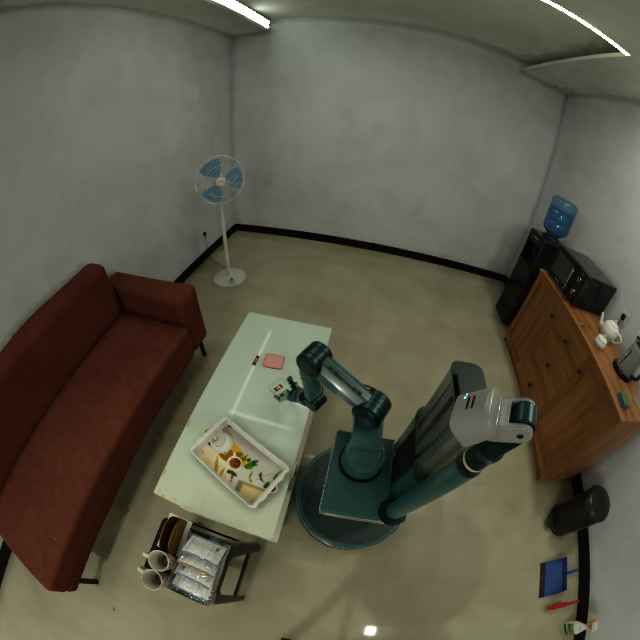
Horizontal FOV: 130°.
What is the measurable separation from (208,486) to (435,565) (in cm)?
120.9

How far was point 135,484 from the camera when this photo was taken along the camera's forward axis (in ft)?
3.843

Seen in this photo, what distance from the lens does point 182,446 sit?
1027 millimetres

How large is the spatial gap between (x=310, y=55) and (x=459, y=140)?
67.91 inches

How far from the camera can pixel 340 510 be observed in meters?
0.684

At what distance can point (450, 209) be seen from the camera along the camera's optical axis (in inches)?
106.83

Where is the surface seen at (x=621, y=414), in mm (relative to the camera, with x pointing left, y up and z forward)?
(-1502, -471, 760)

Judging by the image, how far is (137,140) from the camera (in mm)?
1436

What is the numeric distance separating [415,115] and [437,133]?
0.285 meters

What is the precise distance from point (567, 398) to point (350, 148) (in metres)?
2.892

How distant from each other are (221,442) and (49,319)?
111.8 centimetres

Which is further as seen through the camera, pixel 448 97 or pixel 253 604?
pixel 448 97

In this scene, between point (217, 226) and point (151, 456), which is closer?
point (151, 456)

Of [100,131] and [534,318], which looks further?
[534,318]

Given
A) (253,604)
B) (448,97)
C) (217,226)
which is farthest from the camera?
(217,226)

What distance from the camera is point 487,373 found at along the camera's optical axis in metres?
1.972

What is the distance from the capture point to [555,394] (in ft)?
4.453

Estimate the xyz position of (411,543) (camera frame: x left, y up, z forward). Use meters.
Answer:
(-0.475, -1.161, 1.087)

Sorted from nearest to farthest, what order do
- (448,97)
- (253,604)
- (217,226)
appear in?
(253,604) < (448,97) < (217,226)

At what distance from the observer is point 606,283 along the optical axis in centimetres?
118.7

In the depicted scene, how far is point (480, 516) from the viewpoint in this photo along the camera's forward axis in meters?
1.162

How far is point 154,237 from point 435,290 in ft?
8.910

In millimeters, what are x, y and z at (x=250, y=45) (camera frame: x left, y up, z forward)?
(724, 2859, 1874)
